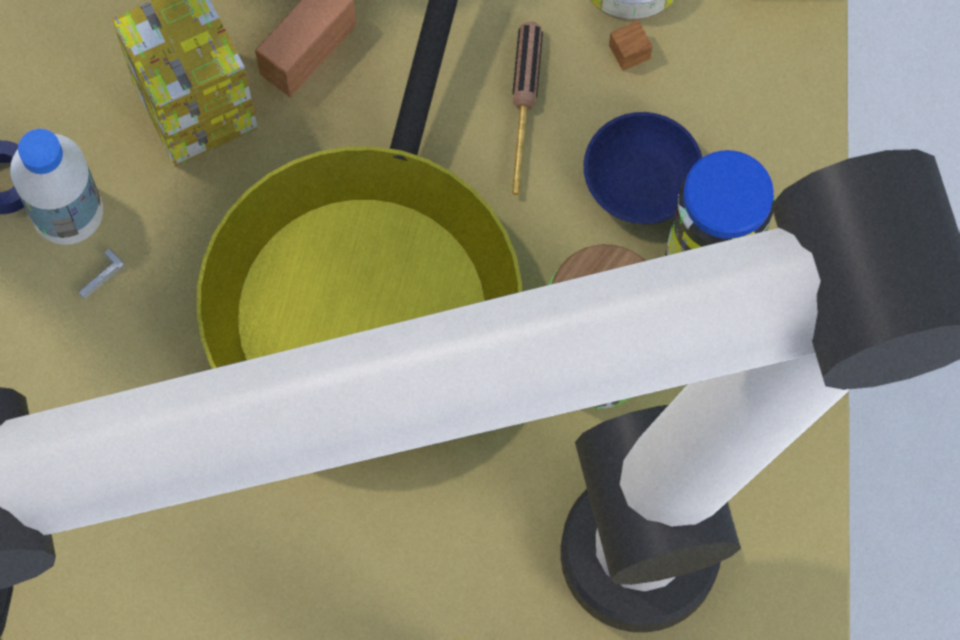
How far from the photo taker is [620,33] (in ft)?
5.98

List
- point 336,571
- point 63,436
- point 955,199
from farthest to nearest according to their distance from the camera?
point 955,199
point 336,571
point 63,436

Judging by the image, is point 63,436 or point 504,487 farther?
point 504,487

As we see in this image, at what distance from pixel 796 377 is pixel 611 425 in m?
0.28

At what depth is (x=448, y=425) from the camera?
1.23 m

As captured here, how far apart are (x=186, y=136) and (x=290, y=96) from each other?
0.10 m

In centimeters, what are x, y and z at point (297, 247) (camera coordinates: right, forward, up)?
(-13.8, 178.8, 5.5)

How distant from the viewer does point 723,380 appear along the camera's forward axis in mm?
1325

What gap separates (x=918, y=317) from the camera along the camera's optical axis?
1.14 metres

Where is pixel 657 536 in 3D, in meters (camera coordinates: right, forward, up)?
(0.113, 1.497, -0.138)

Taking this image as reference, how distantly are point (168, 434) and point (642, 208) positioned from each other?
0.64 metres

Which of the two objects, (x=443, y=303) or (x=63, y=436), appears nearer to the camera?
(x=63, y=436)

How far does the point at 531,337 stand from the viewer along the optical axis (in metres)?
1.21

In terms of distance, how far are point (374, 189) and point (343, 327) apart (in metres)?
0.11

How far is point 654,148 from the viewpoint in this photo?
5.952 ft

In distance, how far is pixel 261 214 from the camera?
1.77 metres

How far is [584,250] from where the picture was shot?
1.65 m
